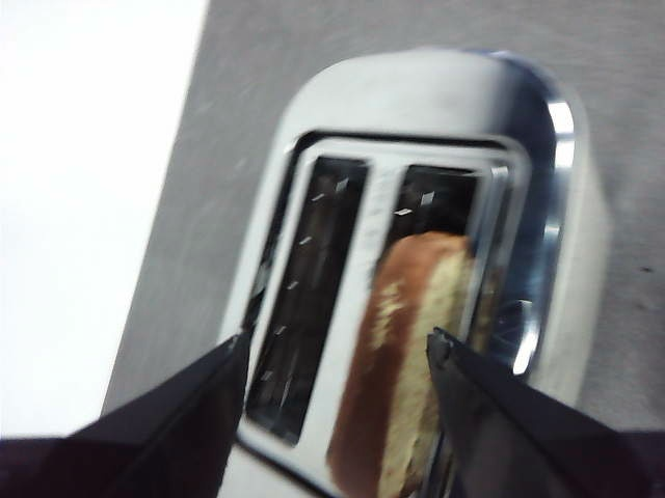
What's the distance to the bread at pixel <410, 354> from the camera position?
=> 15.0 cm
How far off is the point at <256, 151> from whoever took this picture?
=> 53.0 cm
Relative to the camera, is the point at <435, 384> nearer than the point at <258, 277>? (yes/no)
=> yes
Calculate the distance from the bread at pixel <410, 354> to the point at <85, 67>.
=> 53.1 cm
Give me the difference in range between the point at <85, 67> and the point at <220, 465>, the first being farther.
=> 41.1 cm
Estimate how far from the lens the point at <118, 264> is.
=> 57.3 cm
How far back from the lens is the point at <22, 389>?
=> 50.1 cm
